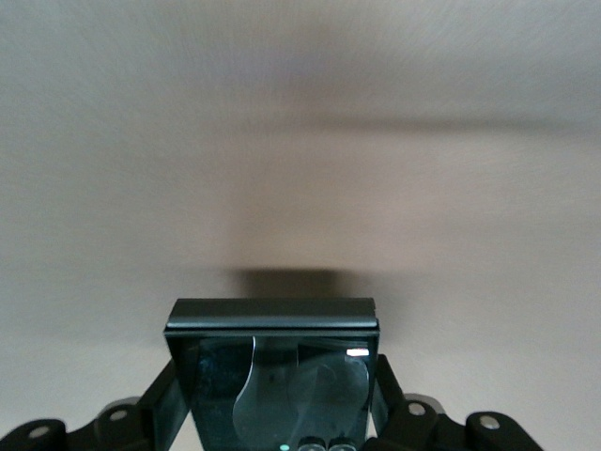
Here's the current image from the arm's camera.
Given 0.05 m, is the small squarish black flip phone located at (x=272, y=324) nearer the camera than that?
No.
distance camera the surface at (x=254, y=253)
About 0.148 m.
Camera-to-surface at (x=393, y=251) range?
About 0.144 m.
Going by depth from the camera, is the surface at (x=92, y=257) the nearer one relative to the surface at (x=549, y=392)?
Yes.
